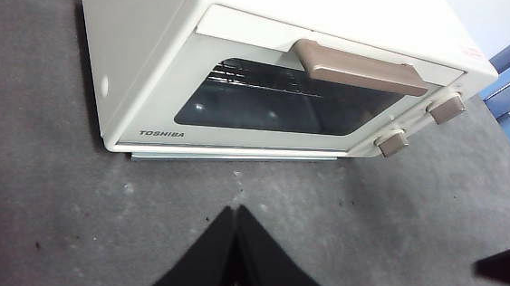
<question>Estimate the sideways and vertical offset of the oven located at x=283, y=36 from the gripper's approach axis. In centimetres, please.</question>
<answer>Shift 3.1 centimetres to the right and 2.7 centimetres up.</answer>
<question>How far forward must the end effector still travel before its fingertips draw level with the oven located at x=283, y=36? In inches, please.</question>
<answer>6.6 inches ahead.</answer>
